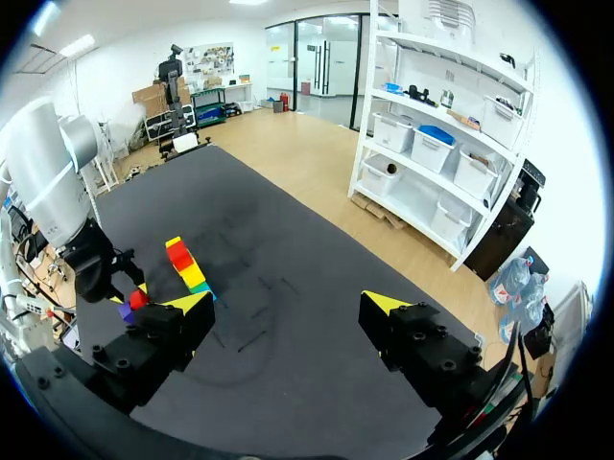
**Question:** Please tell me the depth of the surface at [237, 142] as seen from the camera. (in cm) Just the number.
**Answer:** 256

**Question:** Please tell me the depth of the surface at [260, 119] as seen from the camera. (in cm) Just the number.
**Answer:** 333

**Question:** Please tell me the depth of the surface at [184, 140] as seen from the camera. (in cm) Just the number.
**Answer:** 193

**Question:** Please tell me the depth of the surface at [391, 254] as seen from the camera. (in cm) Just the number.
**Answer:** 129

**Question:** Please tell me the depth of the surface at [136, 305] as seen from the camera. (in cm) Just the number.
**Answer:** 27

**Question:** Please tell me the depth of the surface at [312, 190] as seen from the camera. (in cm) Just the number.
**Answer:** 180

